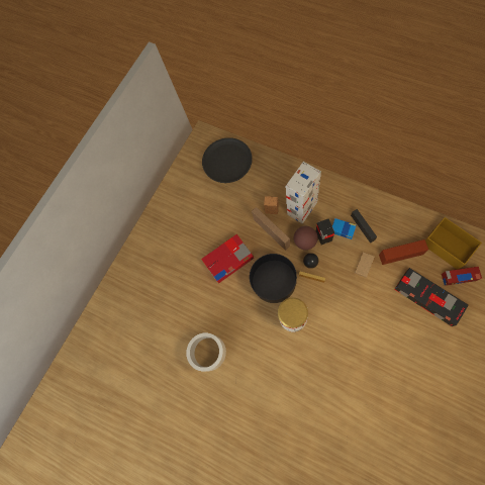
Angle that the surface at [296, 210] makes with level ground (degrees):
90
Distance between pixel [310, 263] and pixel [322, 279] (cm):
5
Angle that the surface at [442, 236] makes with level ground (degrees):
0
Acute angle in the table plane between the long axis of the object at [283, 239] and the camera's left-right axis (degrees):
47
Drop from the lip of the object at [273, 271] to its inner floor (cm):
6
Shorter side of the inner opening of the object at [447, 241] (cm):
7
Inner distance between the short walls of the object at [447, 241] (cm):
11
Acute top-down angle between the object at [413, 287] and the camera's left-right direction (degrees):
37
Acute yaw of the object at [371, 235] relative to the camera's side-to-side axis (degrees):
61
